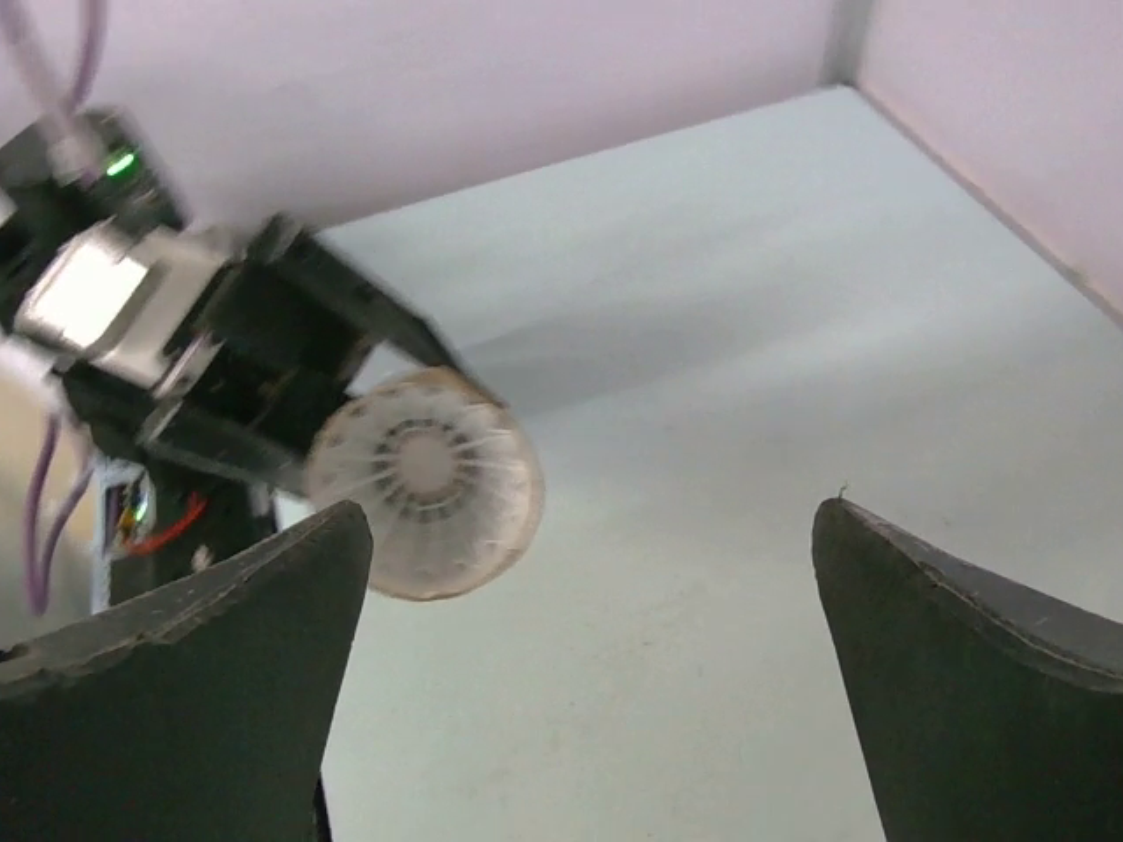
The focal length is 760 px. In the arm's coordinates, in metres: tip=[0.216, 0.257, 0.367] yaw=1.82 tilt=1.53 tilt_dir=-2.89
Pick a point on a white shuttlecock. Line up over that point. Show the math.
White shuttlecock: pixel (422, 451)
Where the gripper would land: (622, 828)
Gap right in the image ≈ -0.053 m
Gap up in the image ≈ 0.054 m
Image right, in the arm's axes = (cos(yaw), sin(yaw)) = (cos(1.82), sin(1.82)) = (-0.247, 0.969)
Image up, in the arm's axes = (-sin(yaw), cos(yaw)) = (-0.969, -0.247)
Move = gap right × image right + gap up × image up = -0.053 × (-0.247, 0.969) + 0.054 × (-0.969, -0.247) = (-0.039, -0.065) m
Target = tip + move = (0.216, 0.257) + (-0.039, -0.065) = (0.177, 0.192) m
Distance to move = √((-0.039)² + (-0.065)²) = 0.076 m
Lined up already (within 0.02 m)? 0.076 ≥ 0.02, so no
